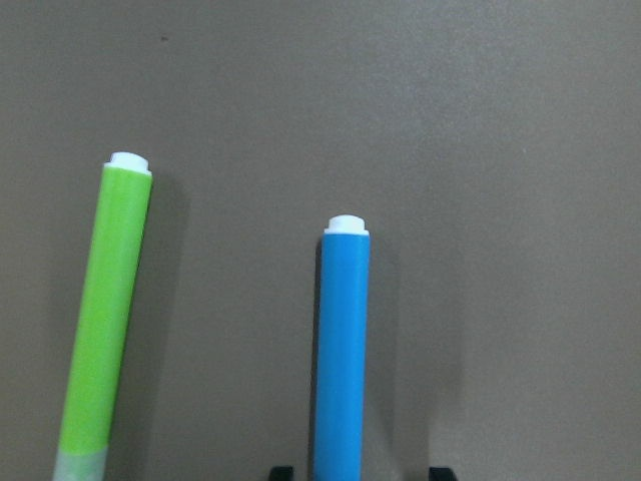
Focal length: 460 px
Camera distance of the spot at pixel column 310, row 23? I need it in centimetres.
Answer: ~16.7 centimetres.
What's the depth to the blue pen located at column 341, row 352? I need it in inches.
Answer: ~5.9 inches.
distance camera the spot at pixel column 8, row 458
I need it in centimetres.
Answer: ~15.8 centimetres.
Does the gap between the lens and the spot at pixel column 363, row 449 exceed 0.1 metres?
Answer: Yep.
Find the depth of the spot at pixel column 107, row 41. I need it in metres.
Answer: ~0.165 metres.
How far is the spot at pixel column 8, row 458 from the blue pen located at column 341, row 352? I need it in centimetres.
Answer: ~12.1 centimetres.
